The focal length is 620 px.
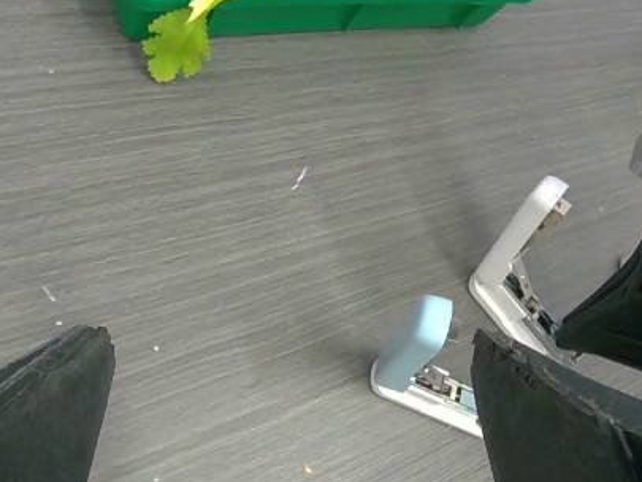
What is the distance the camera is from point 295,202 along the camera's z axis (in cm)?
43.6

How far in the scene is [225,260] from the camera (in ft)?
1.30

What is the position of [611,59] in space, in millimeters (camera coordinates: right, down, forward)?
(309, -193, 676)

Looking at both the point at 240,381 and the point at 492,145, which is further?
the point at 492,145

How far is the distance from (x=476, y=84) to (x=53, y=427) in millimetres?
520

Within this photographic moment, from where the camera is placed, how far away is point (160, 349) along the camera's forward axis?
35.9cm

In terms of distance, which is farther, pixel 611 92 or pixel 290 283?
pixel 611 92

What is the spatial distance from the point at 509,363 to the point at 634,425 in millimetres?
38

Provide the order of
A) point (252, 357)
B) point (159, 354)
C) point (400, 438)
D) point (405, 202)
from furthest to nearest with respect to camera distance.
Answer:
point (405, 202), point (400, 438), point (252, 357), point (159, 354)

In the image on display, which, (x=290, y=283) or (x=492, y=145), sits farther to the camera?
(x=492, y=145)

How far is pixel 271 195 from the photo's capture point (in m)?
0.43

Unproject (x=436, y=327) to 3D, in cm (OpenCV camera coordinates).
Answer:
(5.8, 4.3, 31.2)

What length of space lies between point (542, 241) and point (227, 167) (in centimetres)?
28.1

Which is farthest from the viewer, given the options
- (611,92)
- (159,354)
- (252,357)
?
(611,92)

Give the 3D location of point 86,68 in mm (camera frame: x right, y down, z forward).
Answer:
(-151, -111, 400)

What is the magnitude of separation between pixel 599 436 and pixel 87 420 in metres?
0.10

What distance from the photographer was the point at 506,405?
0.13 meters

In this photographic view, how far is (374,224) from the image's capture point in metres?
0.46

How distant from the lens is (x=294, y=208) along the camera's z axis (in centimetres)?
43.4

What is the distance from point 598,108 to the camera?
63.6 cm

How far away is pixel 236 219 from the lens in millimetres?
411

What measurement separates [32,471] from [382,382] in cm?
31.0

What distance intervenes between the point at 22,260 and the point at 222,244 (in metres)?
0.12
